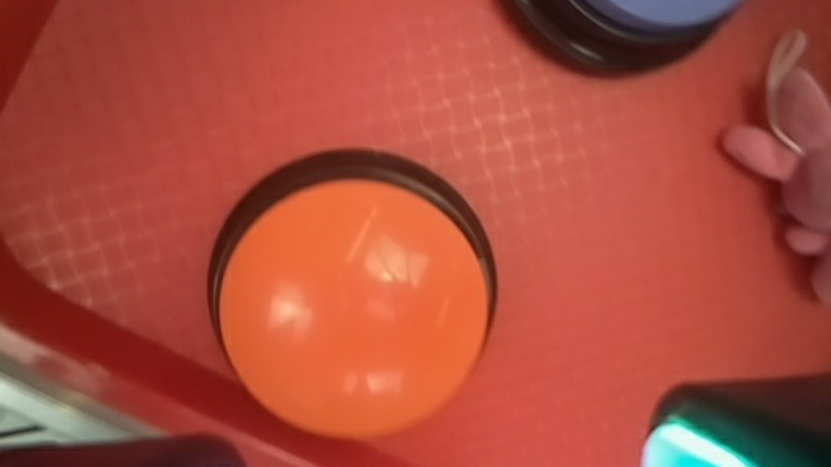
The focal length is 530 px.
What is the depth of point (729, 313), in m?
0.201
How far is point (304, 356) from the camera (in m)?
0.133
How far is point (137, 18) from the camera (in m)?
0.143
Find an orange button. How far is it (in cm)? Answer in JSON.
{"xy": [355, 297], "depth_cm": 13.2}
